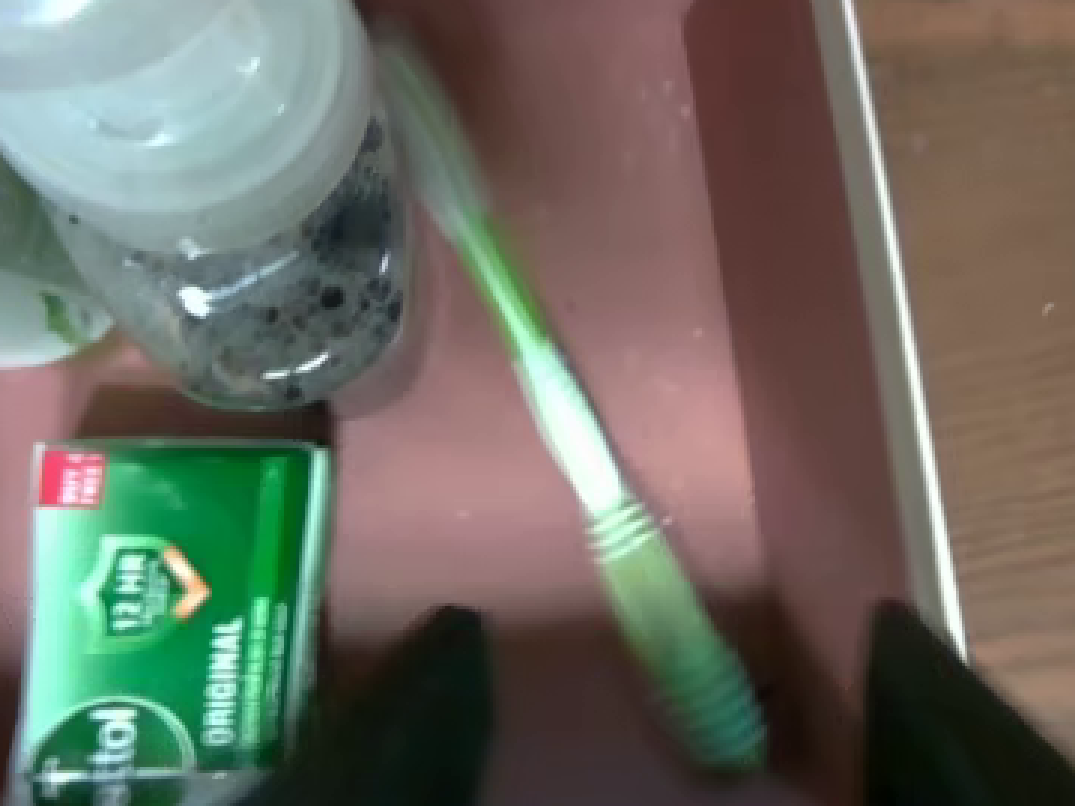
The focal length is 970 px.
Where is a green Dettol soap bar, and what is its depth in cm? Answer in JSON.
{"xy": [180, 529], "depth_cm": 18.5}
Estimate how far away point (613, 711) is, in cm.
22.6
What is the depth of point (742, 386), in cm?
23.9
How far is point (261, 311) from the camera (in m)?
0.129
